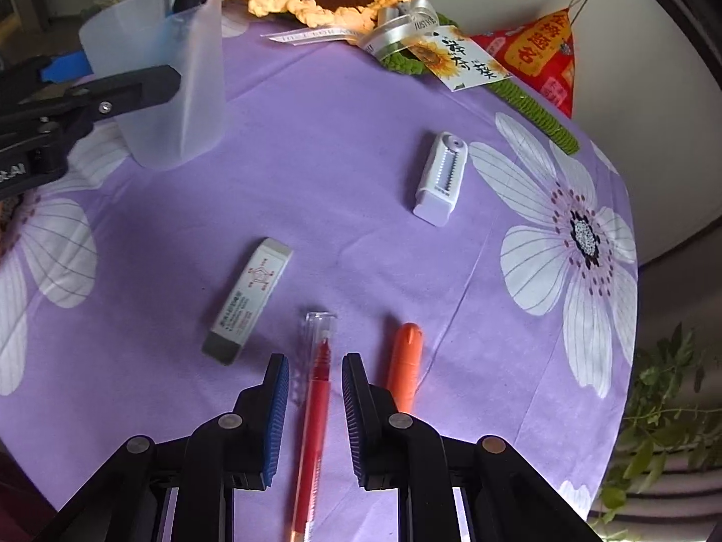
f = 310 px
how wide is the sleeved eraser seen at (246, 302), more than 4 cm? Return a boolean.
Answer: False
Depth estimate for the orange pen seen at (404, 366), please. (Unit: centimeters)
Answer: Roughly 13.3 cm
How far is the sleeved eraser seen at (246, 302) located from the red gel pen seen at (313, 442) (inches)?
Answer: Roughly 2.7 in
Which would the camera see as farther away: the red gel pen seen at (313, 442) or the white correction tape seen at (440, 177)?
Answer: The white correction tape
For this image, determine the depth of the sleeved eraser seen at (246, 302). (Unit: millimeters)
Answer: Roughly 135 mm
